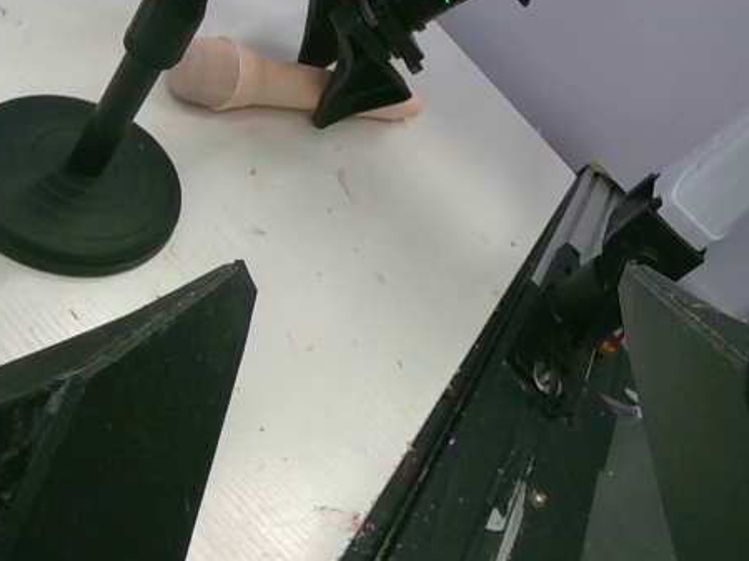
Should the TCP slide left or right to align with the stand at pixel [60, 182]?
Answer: Left
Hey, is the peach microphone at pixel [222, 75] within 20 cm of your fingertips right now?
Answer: No
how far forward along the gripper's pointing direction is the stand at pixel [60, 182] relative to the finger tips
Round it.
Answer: Around 14 cm
